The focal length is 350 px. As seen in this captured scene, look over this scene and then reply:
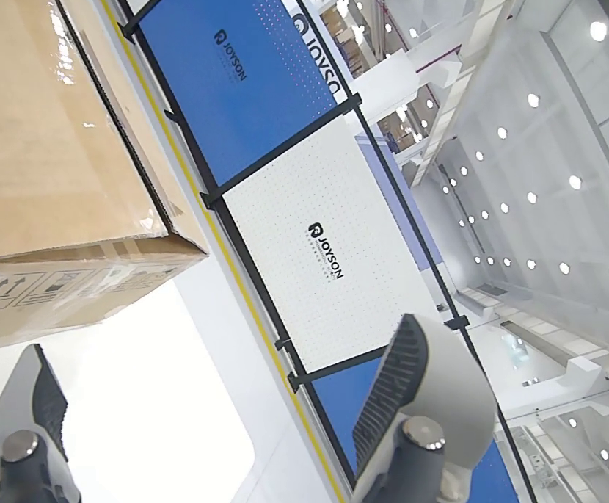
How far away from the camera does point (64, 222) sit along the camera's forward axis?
0.520 ft

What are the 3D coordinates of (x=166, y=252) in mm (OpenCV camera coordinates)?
(-103, 2, 251)

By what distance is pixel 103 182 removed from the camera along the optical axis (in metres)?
0.192

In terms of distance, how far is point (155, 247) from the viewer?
0.244 metres

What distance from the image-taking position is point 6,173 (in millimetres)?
148

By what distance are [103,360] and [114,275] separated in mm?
172

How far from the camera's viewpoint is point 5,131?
15.9 cm

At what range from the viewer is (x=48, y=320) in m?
0.239

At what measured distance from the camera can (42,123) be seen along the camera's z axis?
0.589 ft

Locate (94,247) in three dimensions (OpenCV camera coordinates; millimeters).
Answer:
(-123, -2, 189)

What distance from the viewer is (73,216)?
0.539 ft

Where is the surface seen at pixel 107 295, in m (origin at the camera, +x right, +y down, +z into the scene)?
(-0.158, 0.036, 0.257)

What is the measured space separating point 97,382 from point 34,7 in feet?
1.051

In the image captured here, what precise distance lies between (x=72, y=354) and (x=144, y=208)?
20.9 centimetres

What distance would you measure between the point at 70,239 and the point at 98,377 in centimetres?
23.5

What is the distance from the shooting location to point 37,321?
0.225 metres

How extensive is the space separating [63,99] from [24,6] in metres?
0.080
